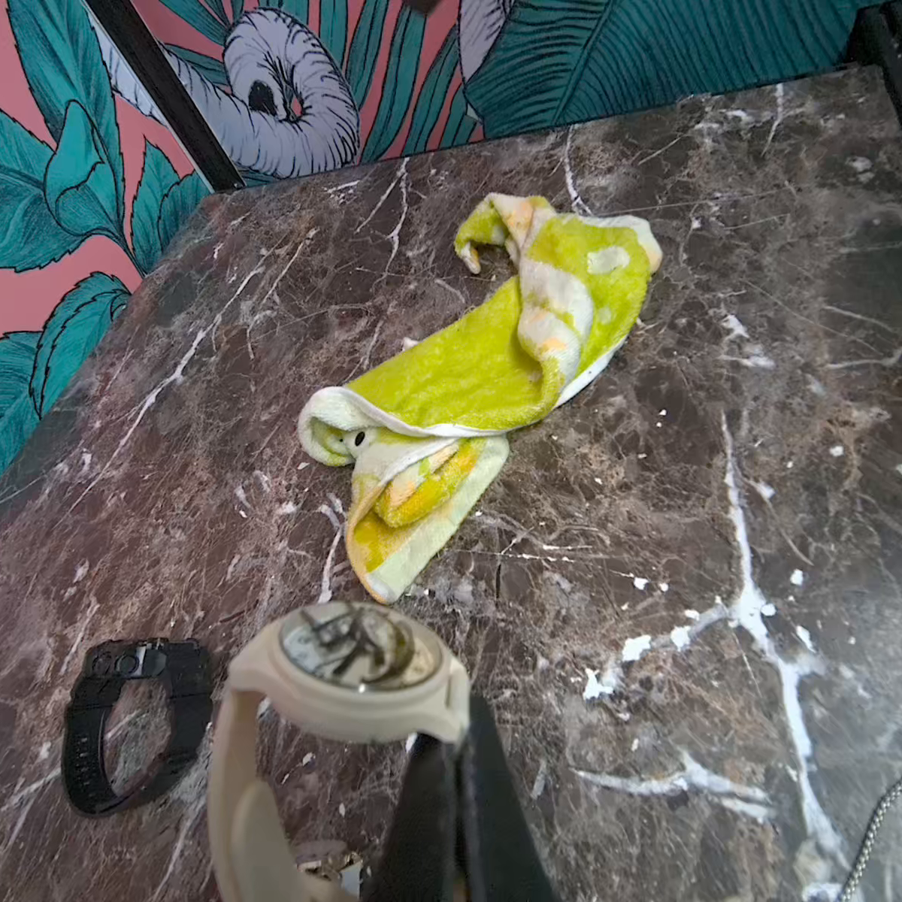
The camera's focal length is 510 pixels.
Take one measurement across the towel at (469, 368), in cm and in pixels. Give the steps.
Real size ~ 24.4 cm
Opposite edges: (351, 505), (600, 218)
Apparent size = sqrt((600 - 351)**2 + (505 - 218)**2) = 380 px
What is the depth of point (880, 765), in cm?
18.5
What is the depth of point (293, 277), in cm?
49.0
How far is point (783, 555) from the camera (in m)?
0.232
